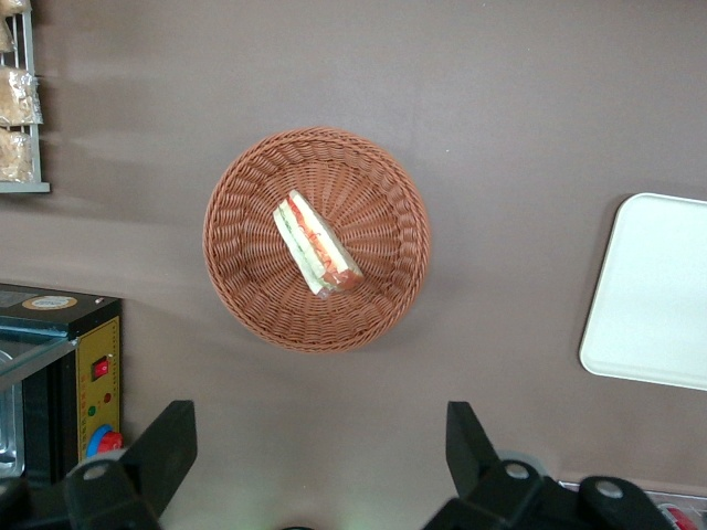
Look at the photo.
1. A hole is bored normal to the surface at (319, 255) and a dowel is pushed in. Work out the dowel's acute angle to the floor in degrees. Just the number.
49
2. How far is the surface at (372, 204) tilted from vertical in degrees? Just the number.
86
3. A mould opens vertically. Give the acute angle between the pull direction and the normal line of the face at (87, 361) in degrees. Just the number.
88
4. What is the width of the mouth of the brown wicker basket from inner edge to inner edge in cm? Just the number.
27
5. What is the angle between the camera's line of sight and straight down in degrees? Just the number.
12
